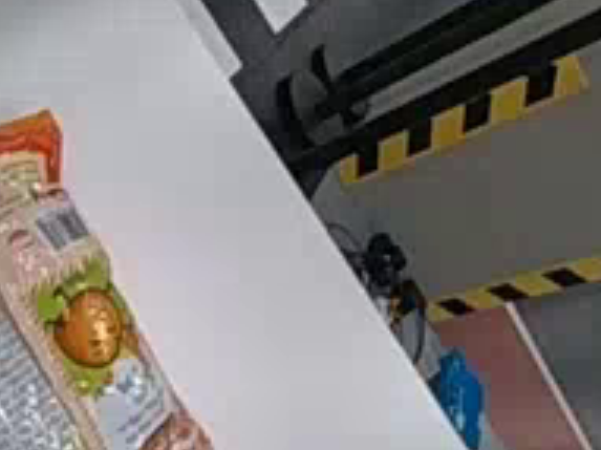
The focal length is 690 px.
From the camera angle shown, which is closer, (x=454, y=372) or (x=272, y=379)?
(x=272, y=379)

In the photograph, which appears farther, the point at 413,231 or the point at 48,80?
the point at 413,231

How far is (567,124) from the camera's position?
2075 millimetres

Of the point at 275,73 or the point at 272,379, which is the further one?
the point at 275,73

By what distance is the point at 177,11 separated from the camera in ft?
1.773

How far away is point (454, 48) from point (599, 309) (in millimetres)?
3752

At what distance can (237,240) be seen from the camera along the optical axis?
510 mm

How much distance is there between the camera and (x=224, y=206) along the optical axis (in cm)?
51.2

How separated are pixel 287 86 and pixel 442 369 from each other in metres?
1.097

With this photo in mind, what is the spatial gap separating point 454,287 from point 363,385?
1938mm

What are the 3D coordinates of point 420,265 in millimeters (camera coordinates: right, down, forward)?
(408, 145, 2456)

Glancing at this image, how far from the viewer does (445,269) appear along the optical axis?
2.433 meters

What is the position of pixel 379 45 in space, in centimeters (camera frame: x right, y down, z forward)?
(34.7, -81.8, 323.5)

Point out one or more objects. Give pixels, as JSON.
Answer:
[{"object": "snack bag", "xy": [39, 369]}]

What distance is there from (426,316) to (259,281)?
210.6 centimetres

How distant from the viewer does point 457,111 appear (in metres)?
2.168

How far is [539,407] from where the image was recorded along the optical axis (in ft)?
11.152

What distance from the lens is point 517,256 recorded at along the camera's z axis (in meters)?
2.337
